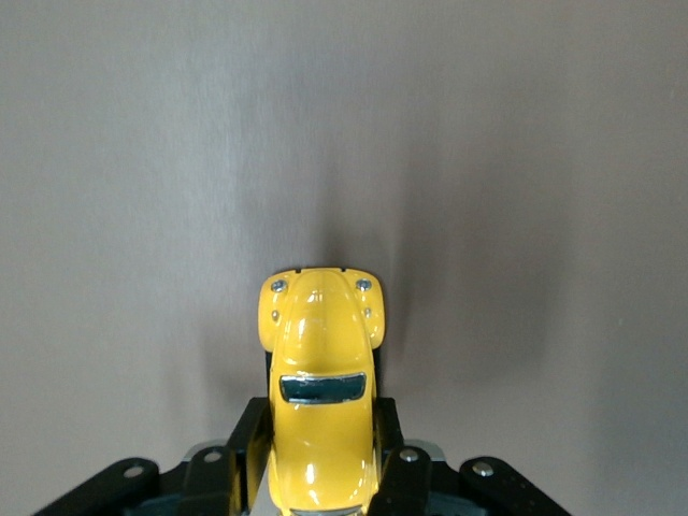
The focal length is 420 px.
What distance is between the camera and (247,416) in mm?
144

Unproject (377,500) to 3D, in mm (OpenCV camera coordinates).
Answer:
(7, 52, 90)

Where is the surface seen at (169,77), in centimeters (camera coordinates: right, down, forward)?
(-6.6, -6.9, 15.3)

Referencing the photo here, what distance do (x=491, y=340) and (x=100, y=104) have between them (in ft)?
0.588

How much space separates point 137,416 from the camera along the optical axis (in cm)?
17.2

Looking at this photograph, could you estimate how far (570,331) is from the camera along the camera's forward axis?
0.176 m

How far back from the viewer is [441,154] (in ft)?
0.534

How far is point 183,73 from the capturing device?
0.153 metres

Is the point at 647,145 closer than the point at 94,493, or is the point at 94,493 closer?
the point at 94,493

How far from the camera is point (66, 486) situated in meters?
0.175

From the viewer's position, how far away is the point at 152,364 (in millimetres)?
169

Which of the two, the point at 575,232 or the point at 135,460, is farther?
the point at 575,232

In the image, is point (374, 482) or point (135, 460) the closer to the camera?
point (135, 460)

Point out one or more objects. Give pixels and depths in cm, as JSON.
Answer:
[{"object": "car", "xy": [320, 398], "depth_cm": 14.1}]

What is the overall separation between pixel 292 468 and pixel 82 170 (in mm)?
134

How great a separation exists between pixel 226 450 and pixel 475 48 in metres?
0.164

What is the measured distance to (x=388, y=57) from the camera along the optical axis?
15.6cm

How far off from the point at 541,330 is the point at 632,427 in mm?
64
